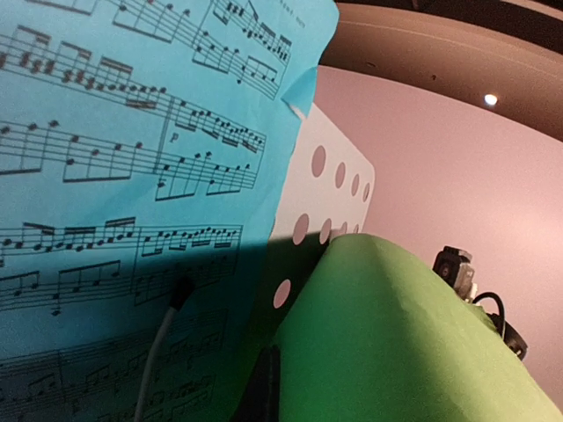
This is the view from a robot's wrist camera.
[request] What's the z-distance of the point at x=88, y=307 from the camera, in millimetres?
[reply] Approx. 71 mm
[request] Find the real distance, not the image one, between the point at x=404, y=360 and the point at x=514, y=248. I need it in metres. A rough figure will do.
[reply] Approx. 0.66 m
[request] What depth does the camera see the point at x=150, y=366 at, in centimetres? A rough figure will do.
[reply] Approx. 9 cm
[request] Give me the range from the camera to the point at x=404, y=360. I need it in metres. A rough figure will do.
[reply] Approx. 0.07 m
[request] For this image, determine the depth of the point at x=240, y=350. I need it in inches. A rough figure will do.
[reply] Approx. 6 in
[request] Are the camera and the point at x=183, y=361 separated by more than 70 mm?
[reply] Yes
